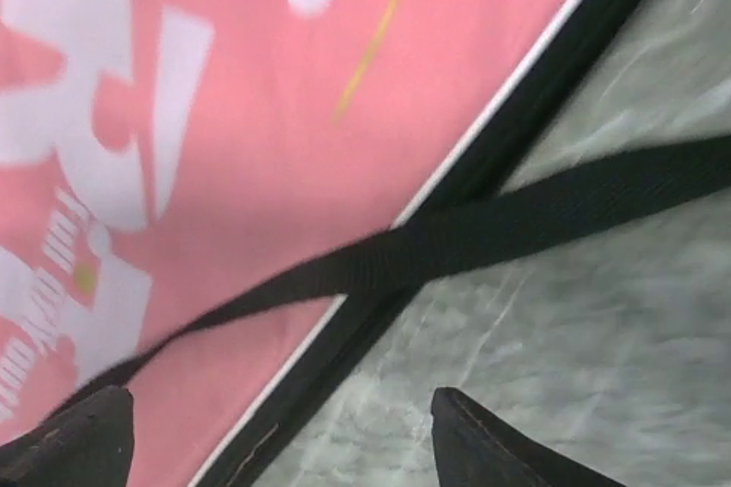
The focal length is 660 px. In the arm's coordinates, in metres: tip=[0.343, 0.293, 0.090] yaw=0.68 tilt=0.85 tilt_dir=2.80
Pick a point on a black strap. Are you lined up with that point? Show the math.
Black strap: at (633, 183)
Going straight down, the gripper lands at: (401, 340)
Gap right in the image: about 0.064 m
Gap up in the image: about 0.049 m
Image right, in the arm's axes = (cos(yaw), sin(yaw)) = (cos(0.68), sin(0.68)) = (0.778, 0.629)
Image up, in the arm's axes = (-sin(yaw), cos(yaw)) = (-0.629, 0.778)
Move = gap right * image right + gap up * image up = 0.064 * (0.778, 0.629) + 0.049 * (-0.629, 0.778) = (0.019, 0.078) m
Target = tip + move = (0.343, 0.293) + (0.019, 0.078) = (0.362, 0.371) m
Distance to move = sqrt(0.019^2 + 0.078^2) = 0.080 m
Lined up (within 0.02 m)? 0.080 >= 0.02, so no
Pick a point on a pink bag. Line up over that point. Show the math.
Pink bag: at (236, 103)
Going straight down, the gripper lands at: (401, 340)
Gap right in the image: about -0.050 m
Gap up in the image: about 0.075 m
Image right, in the arm's axes = (cos(yaw), sin(yaw)) = (cos(0.68), sin(0.68)) = (0.778, 0.629)
Image up, in the arm's axes = (-sin(yaw), cos(yaw)) = (-0.629, 0.778)
Move = gap right * image right + gap up * image up = -0.050 * (0.778, 0.629) + 0.075 * (-0.629, 0.778) = (-0.086, 0.027) m
Target = tip + move = (0.343, 0.293) + (-0.086, 0.027) = (0.257, 0.320) m
Distance to move = sqrt((-0.086)^2 + 0.027^2) = 0.090 m
Lined up already (within 0.02 m)? 0.090 >= 0.02, so no
